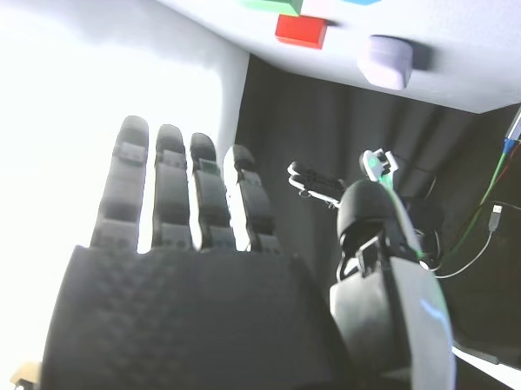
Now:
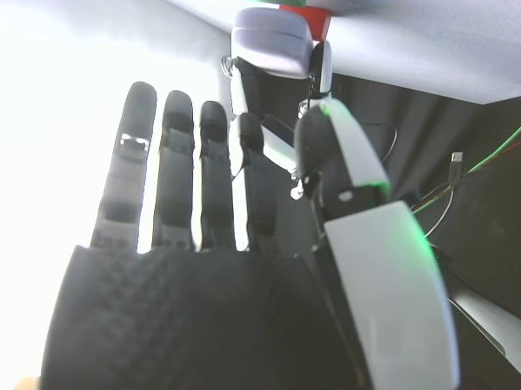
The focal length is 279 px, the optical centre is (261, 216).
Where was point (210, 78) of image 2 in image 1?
[213, 86]
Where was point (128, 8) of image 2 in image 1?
[137, 17]
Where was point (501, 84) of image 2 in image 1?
[493, 93]
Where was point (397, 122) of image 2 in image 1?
[395, 131]
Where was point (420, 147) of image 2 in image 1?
[418, 155]
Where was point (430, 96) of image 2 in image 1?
[427, 105]
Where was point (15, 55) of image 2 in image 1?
[30, 57]
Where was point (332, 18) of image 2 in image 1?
[329, 28]
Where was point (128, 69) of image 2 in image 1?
[135, 74]
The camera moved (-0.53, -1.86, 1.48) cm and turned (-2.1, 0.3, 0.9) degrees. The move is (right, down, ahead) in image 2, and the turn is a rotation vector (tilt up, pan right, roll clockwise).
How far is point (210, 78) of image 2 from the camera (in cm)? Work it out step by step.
Same point in image 1: (213, 86)
Lens distortion: small
With the camera's turn undone = (213, 86) rotated by (2.1, -0.3, -0.9) degrees = (208, 74)
Disparity in y = 74 - 78 = -4 px, too small to triangulate
Depth by eye ≈ 60.0 cm
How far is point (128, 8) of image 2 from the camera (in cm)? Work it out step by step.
Same point in image 1: (137, 17)
Lens distortion: too large to triangulate
Depth by eye ≈ 43.0 cm
